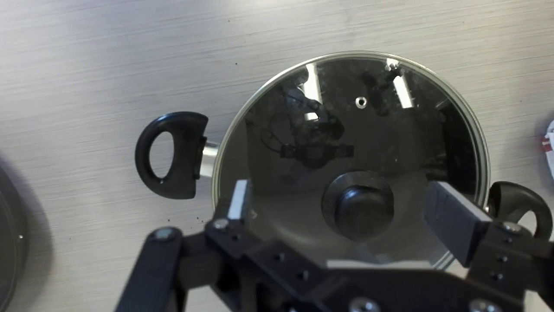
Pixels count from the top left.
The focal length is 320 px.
width across the black knob at <366, 212>: 6.0 cm
camera range to the lid at <351, 142>: 28.1 cm
